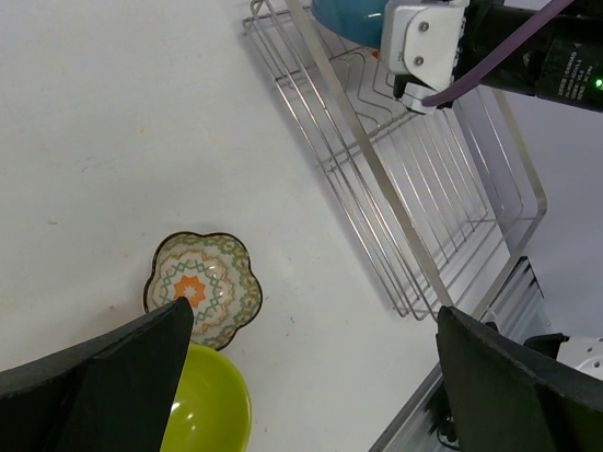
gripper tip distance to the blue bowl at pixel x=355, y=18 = 33.8 cm
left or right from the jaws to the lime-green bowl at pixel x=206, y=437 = left
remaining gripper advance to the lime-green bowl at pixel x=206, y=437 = 2.1 cm
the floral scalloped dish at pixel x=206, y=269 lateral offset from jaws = left: 10.5 cm
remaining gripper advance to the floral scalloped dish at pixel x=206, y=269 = 15.2 cm
